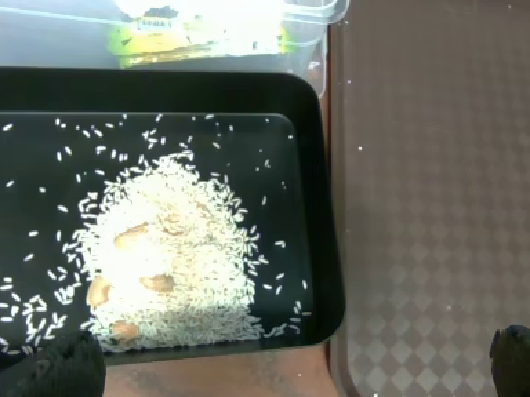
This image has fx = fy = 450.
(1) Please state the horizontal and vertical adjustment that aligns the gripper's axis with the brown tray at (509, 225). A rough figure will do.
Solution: Right by 0.17 m, down by 0.11 m.
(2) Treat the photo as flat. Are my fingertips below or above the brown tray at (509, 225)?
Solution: Below.
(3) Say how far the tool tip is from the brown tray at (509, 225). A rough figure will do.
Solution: 0.31 m.
